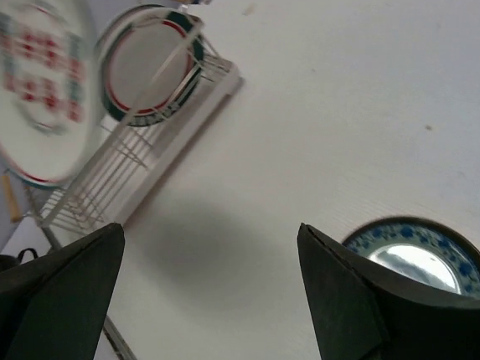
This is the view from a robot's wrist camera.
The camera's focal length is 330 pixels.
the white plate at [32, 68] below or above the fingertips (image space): Above
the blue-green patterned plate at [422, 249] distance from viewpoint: 33.5 centimeters
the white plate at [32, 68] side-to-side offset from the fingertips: Left 16.4 centimeters
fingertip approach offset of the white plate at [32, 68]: 18.3 centimeters
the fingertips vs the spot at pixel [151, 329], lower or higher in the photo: Higher
